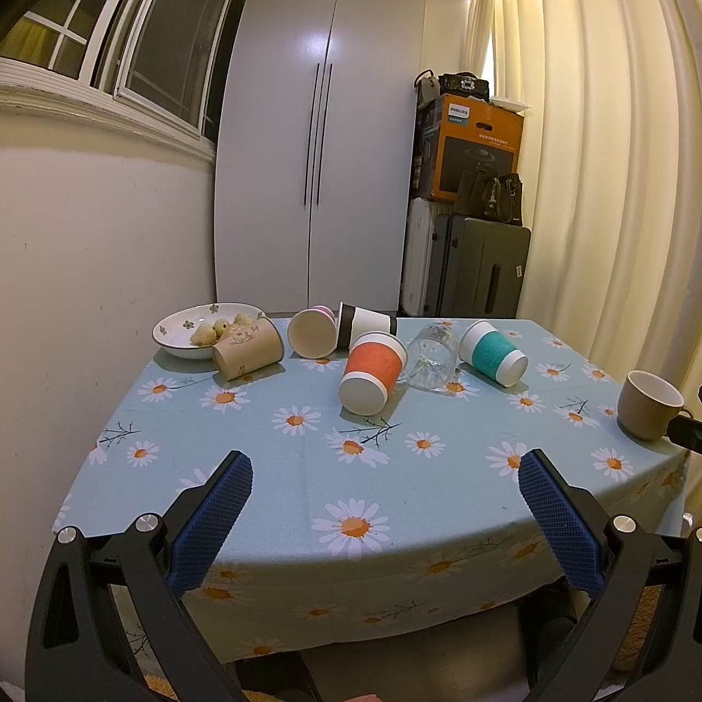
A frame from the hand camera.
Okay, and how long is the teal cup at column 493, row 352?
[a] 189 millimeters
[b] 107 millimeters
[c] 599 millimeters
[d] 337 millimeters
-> [b]
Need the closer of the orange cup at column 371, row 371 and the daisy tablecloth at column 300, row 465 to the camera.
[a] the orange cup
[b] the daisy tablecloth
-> [b]
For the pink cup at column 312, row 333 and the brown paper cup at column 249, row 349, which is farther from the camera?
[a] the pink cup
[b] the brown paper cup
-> [a]
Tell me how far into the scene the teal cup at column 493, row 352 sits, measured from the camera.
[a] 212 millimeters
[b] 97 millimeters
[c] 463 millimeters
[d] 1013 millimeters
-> [c]
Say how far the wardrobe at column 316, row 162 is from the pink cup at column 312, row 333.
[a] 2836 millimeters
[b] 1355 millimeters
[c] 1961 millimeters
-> [b]
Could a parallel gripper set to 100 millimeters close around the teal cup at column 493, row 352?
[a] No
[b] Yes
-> [b]
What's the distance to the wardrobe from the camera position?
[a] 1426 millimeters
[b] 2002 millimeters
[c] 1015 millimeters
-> [a]
